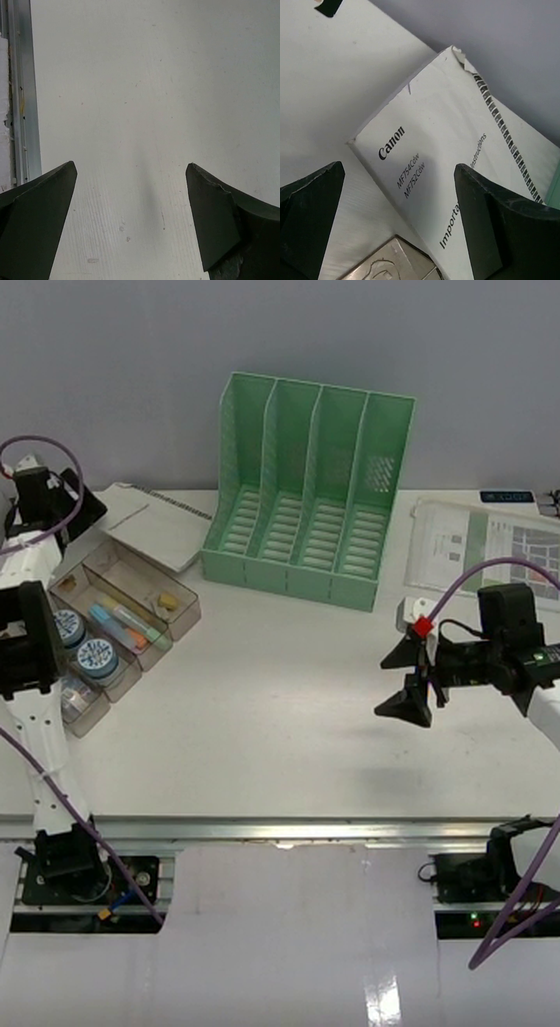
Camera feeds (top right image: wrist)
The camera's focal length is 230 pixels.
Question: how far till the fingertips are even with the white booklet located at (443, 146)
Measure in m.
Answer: The remaining forward travel before the fingers are even with the white booklet located at (443, 146) is 0.032 m.

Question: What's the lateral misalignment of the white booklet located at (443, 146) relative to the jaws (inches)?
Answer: The off-center distance of the white booklet located at (443, 146) from the gripper centerline is 1.4 in right.

